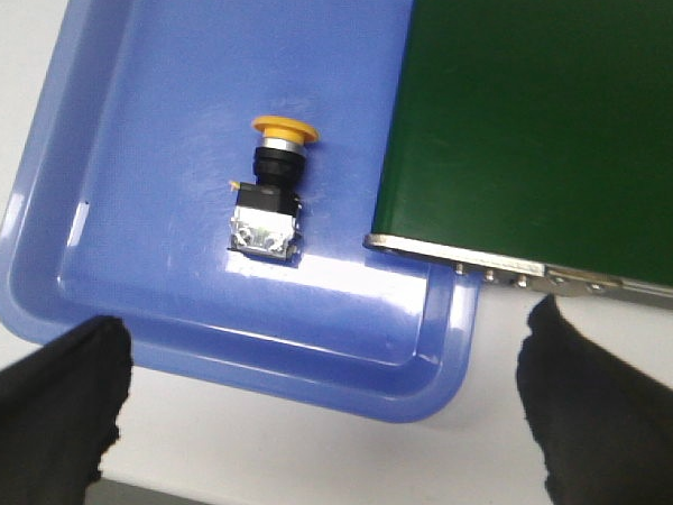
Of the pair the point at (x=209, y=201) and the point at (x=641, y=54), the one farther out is the point at (x=209, y=201).
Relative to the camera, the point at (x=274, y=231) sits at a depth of 11.6 inches.
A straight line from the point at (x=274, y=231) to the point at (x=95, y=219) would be 4.6 inches long.
